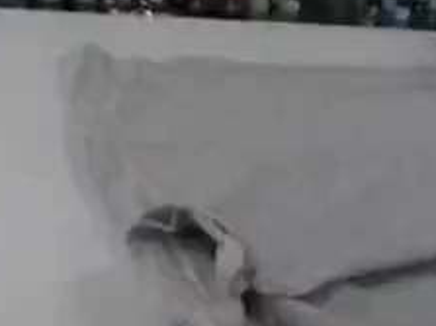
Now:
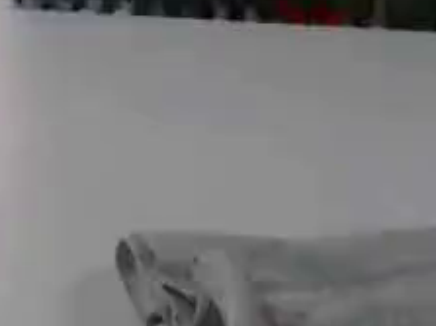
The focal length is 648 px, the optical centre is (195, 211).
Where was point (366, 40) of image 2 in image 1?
[292, 37]
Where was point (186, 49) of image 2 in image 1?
[91, 57]
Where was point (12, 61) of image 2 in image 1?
out of view
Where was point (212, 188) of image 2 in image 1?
[142, 277]
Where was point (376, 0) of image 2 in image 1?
out of view
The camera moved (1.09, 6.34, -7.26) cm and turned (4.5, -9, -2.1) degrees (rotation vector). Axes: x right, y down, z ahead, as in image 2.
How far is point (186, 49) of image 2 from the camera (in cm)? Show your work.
In image 1: (91, 57)
Lens distortion: small
Without the rotation = (91, 57) rotated by (-4.5, 9, 2.1) degrees = (199, 110)
Parallax in y = 110 - 49 = 61 px
Pixels from centre = 110 - 211 = -101 px
Depth = (focal length × move down - pixels from centre × move ahead) / parallax = (648 × 6.34 - (-101) × (-7.26)) / 61 = (4108.32 - 733.26) / 61 = 3375.06 / 61 = 55.3 cm
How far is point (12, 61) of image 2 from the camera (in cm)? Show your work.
In image 1: out of view, so can't triangulate
Depth by eye ≈ 50.3 cm
